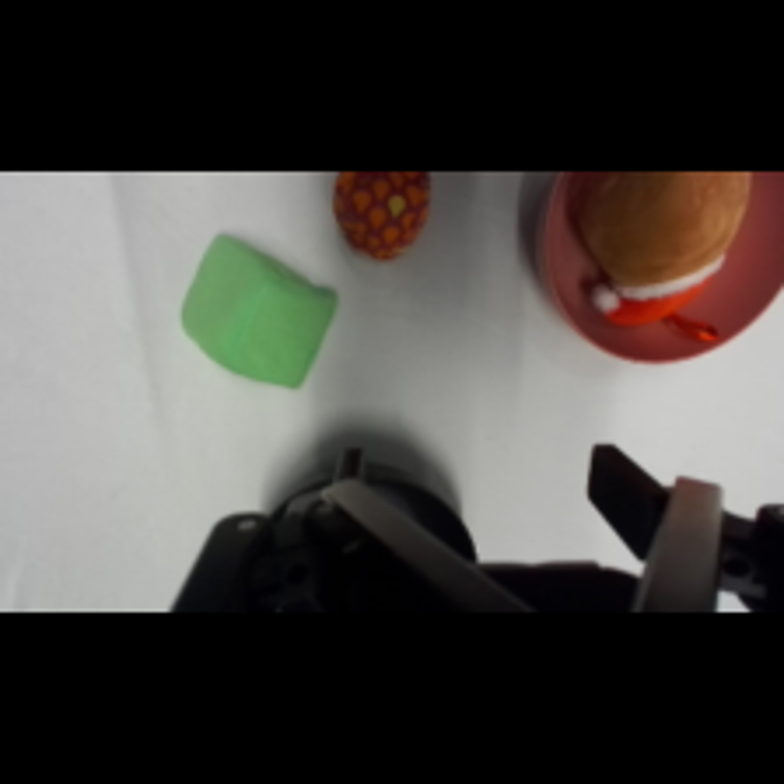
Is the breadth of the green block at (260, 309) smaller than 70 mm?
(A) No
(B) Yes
A
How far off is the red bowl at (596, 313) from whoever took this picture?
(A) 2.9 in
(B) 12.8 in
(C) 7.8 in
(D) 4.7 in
B
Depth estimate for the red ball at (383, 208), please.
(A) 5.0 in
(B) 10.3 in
B
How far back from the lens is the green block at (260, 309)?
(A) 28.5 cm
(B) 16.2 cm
A
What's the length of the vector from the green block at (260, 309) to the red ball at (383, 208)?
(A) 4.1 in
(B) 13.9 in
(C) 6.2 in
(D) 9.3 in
A
